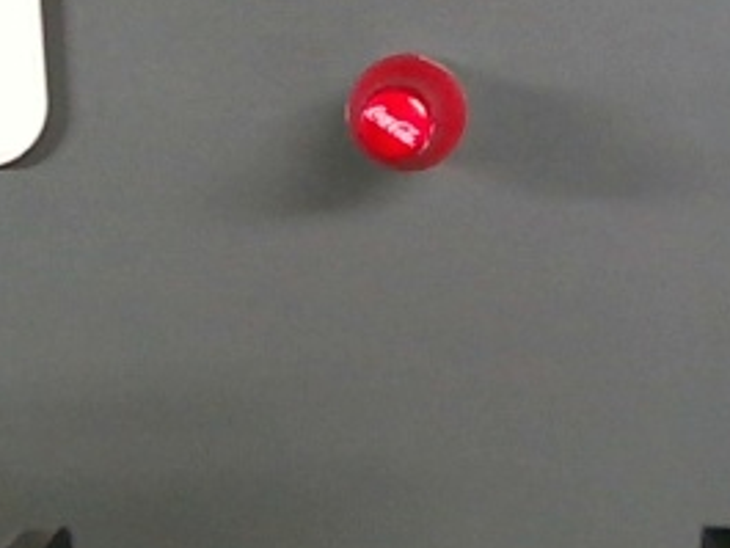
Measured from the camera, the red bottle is 0.406 metres away.
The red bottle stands 0.163 metres high.
